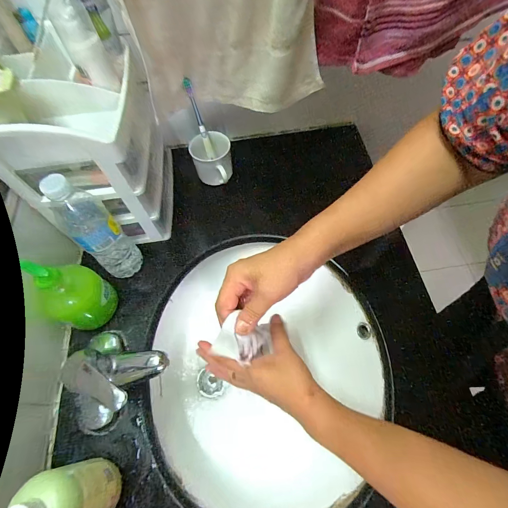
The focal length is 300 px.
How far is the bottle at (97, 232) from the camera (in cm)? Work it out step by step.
Edge pixels: (49, 174), (132, 276)
Actual size ~ 19.9 cm
Size in the image = sqrt((132 - 49)**2 + (276 - 174)**2) = 132 px
Distance from the camera = focal length * actual size / size in the image = 300 * 19.9 / 132 = 45.2 cm
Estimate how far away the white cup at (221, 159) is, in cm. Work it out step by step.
Edge pixels: (211, 130), (211, 186)
Actual size ~ 10.8 cm
Size in the image = 186 - 130 = 56 px
Distance from the camera = focal length * actual size / size in the image = 300 * 10.8 / 56 = 57.9 cm
